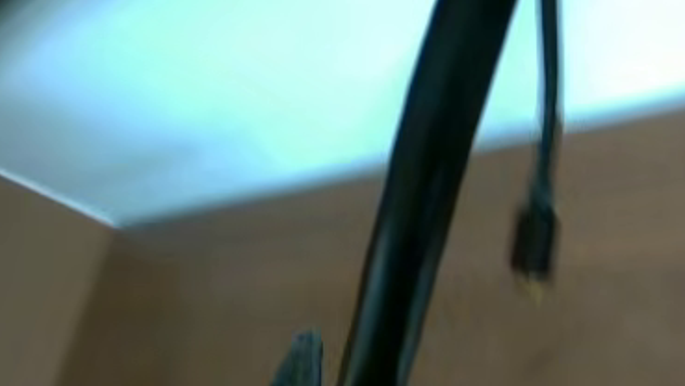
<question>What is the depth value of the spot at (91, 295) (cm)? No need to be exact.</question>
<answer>108</answer>
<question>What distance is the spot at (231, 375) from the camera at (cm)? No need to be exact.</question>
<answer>76</answer>
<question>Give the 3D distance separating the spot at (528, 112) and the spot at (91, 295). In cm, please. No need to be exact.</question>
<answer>84</answer>
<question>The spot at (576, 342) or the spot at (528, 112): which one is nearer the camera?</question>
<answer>spot at (576, 342)</answer>
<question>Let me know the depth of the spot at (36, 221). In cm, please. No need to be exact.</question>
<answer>104</answer>
